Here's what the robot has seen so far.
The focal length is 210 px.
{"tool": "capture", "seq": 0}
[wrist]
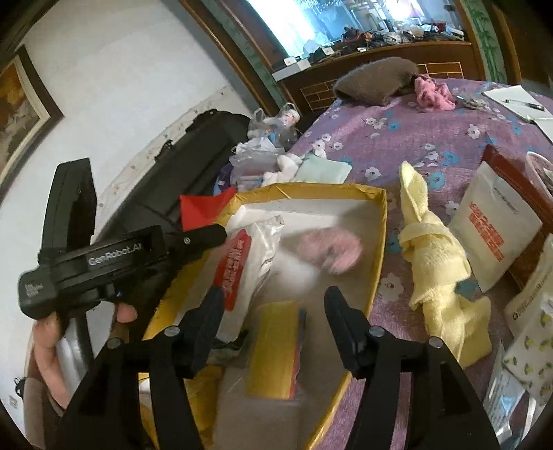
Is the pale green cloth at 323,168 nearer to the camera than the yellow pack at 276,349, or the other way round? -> The yellow pack
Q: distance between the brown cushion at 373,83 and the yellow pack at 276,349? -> About 522 mm
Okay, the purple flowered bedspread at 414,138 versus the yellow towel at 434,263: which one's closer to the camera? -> The yellow towel
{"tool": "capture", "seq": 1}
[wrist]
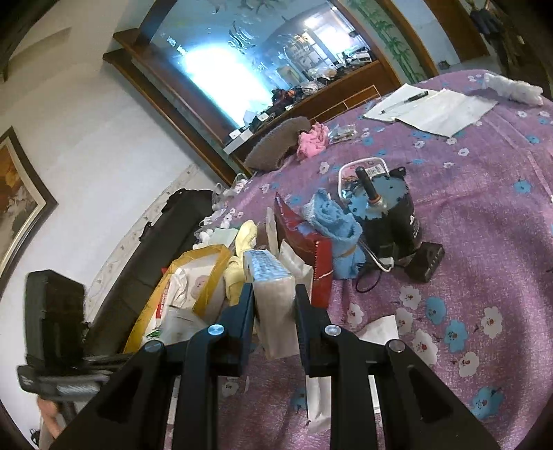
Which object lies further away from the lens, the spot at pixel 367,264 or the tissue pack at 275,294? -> The spot at pixel 367,264
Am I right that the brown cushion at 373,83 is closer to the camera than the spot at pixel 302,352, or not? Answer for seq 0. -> No
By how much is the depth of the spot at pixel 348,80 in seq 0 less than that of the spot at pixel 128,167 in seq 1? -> 975 mm
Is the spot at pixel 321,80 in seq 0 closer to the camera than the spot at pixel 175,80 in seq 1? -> Yes
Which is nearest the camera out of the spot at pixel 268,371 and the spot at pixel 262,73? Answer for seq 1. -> The spot at pixel 268,371
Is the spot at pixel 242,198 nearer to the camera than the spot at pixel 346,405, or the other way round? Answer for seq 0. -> The spot at pixel 346,405
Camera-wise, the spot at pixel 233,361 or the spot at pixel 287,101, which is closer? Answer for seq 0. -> The spot at pixel 233,361
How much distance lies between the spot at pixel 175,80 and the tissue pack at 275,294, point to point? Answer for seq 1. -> About 1833 mm
